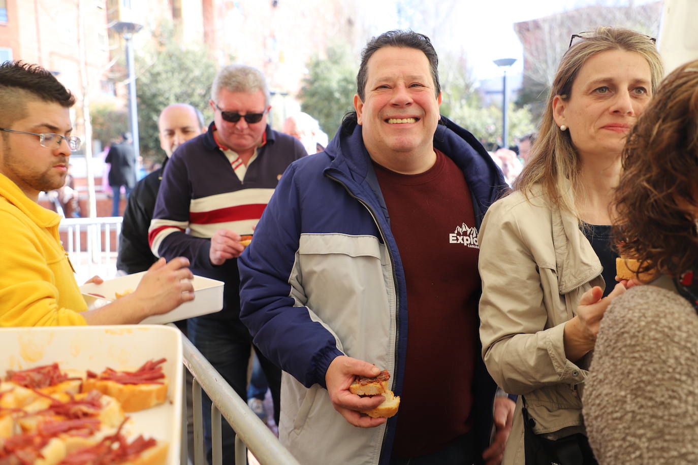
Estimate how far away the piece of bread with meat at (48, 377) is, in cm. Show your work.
Edge pixels: (6, 380), (82, 377)
Physical span ≈ 15.4 cm
Apparent span = √((82 - 6)² + (380 - 377)²) = 76 px
Focal length ≈ 580 px
Depth = focal length × physical span / apparent span = 580 × 15.4 / 76 = 117.5 cm
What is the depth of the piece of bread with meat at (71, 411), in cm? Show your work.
Edge pixels: (19, 420), (125, 416)
Physical span ≈ 19.6 cm
Apparent span = √((125 - 19)² + (420 - 416)²) = 106 px
Depth = focal length × physical span / apparent span = 580 × 19.6 / 106 = 107.2 cm
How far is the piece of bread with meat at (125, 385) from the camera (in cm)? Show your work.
Edge pixels: (82, 391), (165, 376)
Physical span ≈ 16.9 cm
Apparent span = √((165 - 82)² + (391 - 376)²) = 84 px
Depth = focal length × physical span / apparent span = 580 × 16.9 / 84 = 116.7 cm
